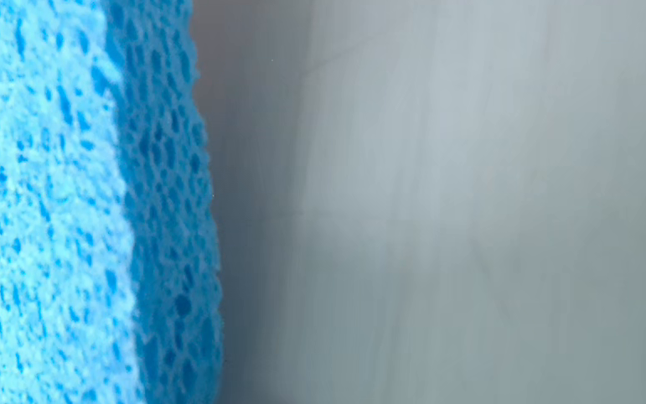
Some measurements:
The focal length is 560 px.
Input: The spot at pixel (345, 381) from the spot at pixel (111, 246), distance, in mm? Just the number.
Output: 39
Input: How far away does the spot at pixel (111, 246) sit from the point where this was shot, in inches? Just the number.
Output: 3.0
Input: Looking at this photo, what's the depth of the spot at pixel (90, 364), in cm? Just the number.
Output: 8.5
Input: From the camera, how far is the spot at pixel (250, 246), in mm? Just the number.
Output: 105
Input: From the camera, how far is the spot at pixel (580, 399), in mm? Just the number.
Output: 72
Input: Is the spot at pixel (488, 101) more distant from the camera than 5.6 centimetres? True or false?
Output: True.
